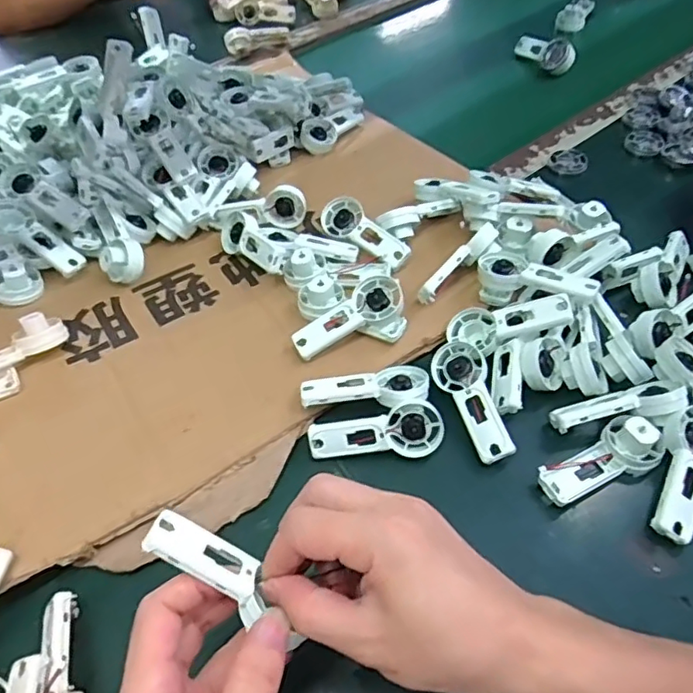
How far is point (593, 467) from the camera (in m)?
0.38
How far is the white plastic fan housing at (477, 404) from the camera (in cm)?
43.1
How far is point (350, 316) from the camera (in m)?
0.46
